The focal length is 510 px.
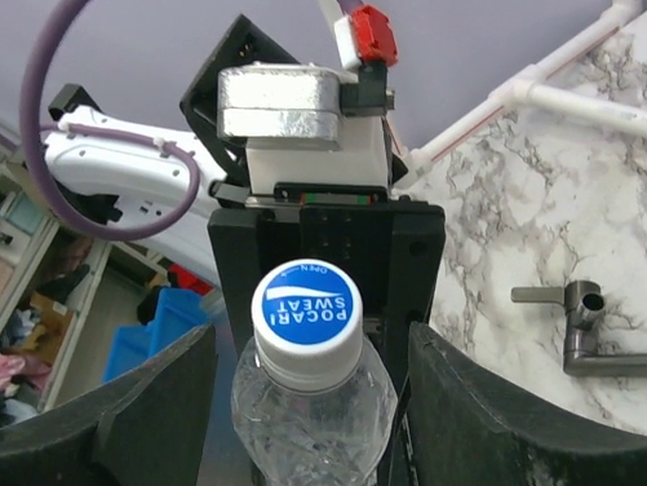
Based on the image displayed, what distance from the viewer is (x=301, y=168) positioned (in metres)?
0.216

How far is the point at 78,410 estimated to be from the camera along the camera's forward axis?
0.278 ft

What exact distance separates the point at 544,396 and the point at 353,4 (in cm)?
39.4

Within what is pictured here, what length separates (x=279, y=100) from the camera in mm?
170

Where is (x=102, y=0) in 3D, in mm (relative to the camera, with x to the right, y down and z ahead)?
(-264, -289, 616)

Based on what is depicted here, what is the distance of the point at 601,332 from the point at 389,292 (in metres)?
0.327

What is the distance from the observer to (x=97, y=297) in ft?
8.993

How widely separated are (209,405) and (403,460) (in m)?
0.433

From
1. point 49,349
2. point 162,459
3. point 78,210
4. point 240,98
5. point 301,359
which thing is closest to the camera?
point 162,459

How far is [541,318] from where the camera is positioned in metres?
0.495

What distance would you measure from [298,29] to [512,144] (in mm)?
315

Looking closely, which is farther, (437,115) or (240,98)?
(437,115)

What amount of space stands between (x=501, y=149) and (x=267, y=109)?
578mm

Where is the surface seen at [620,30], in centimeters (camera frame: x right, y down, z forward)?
(38.1, -27.2, 65.0)

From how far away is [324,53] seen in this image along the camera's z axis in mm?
681

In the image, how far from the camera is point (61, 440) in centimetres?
6.8

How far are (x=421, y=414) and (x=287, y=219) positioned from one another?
127 millimetres

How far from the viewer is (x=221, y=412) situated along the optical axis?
0.770 meters

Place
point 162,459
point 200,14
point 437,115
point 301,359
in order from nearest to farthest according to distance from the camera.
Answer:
point 162,459 → point 301,359 → point 200,14 → point 437,115

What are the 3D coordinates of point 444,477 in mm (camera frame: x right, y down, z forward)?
(23, 44, 92)

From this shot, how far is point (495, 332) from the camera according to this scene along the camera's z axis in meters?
0.523

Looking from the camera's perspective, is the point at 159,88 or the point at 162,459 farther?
the point at 159,88

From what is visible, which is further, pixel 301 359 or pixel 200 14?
pixel 200 14
